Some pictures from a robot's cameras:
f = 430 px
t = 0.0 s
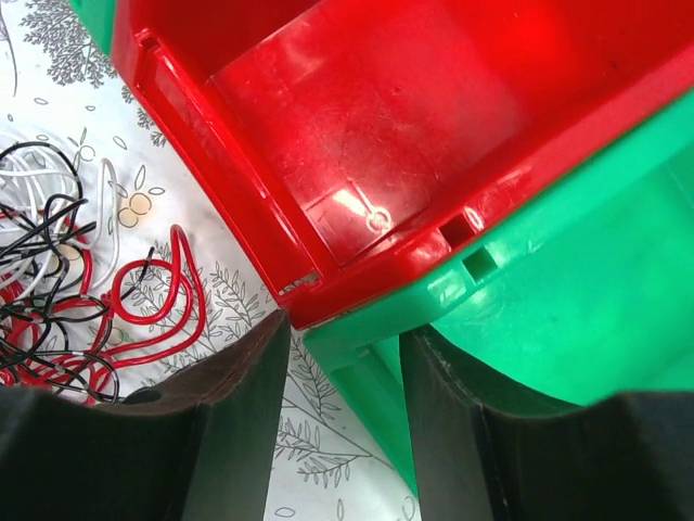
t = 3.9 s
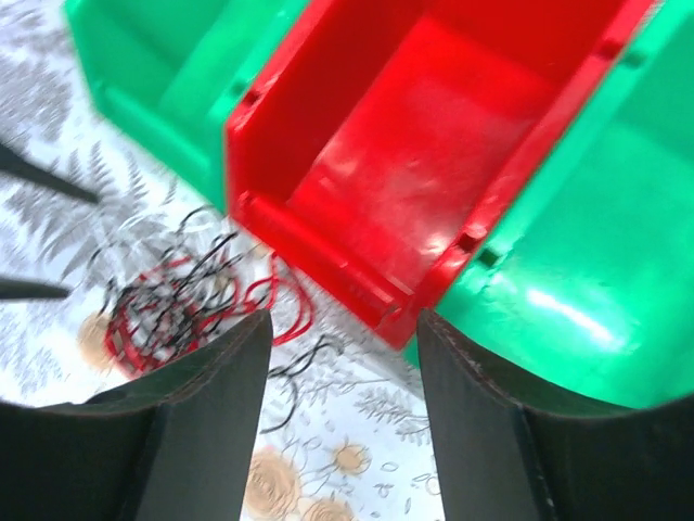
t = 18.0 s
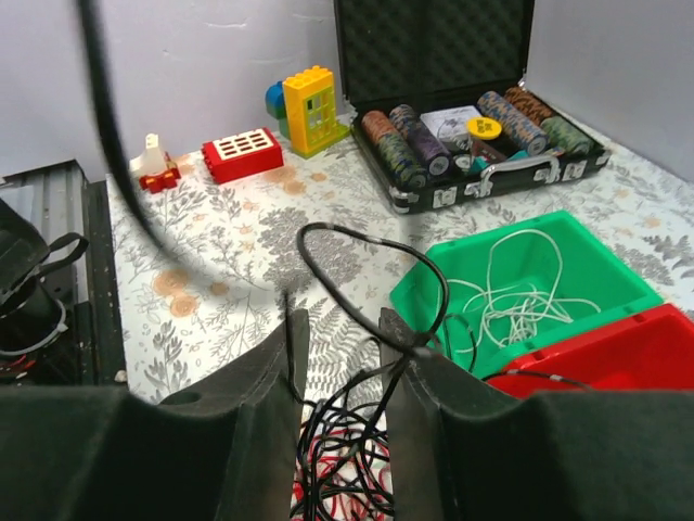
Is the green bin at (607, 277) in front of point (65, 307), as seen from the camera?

yes

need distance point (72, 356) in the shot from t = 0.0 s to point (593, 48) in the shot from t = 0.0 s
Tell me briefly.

Around 25.8cm, point to point.

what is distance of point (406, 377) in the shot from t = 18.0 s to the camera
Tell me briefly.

8.9cm or so.

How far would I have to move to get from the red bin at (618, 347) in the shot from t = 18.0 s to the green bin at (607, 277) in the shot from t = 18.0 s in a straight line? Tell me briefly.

Roughly 6.5cm in a straight line.

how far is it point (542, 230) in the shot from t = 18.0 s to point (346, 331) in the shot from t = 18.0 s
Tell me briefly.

Around 20.5cm.

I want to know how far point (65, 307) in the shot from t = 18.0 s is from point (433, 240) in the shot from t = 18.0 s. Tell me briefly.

Around 39.3cm.

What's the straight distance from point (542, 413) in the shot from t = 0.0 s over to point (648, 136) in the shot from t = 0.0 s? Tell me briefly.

That's roughly 8.6cm.

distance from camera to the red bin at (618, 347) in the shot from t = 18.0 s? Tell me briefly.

The camera is 32.1cm from the red bin at (618, 347) in the shot from t = 18.0 s.

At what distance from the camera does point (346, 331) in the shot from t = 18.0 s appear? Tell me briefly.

Roughly 40.7cm from the viewpoint.

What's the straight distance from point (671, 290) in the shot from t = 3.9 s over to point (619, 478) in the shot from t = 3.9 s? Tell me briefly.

Just about 21.3cm.

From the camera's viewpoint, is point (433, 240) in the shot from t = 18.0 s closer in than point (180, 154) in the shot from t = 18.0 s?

yes

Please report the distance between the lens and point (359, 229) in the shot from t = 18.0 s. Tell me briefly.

The camera is 50.8cm from point (359, 229) in the shot from t = 18.0 s.

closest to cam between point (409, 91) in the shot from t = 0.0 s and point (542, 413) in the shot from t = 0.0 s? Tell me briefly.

Point (542, 413) in the shot from t = 0.0 s is closest.

